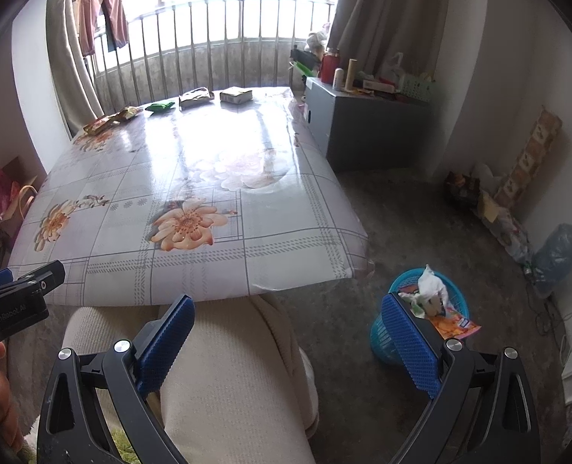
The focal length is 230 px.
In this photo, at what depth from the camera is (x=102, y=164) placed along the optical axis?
1.115 feet

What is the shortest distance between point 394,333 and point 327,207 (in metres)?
0.196

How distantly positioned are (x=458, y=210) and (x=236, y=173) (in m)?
1.213

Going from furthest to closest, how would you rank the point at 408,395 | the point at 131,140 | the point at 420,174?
1. the point at 420,174
2. the point at 408,395
3. the point at 131,140

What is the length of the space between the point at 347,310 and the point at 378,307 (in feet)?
0.351

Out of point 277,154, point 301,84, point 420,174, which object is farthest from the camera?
point 301,84

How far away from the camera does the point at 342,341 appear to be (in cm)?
60.8

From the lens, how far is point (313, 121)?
1.069 m

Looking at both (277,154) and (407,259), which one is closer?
(277,154)

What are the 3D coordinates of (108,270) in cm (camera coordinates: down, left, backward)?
(4.3, 19.8, -20.1)

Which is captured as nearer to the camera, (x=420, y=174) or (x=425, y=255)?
(x=425, y=255)

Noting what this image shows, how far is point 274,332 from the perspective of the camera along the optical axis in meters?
0.240

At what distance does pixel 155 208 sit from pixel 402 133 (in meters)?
1.163

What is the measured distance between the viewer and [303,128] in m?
0.426

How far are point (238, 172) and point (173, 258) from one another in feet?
0.502

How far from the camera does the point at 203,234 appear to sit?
0.240 metres

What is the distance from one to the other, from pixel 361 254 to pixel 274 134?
26.4 centimetres

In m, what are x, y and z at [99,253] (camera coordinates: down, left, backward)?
(0.025, 0.225, -0.213)

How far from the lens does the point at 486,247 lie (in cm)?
84.2

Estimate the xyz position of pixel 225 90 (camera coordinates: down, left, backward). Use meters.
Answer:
(-0.359, 0.155, -0.500)

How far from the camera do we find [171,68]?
153.1 cm

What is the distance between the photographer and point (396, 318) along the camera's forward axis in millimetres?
92

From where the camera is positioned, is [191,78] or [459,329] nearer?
[459,329]
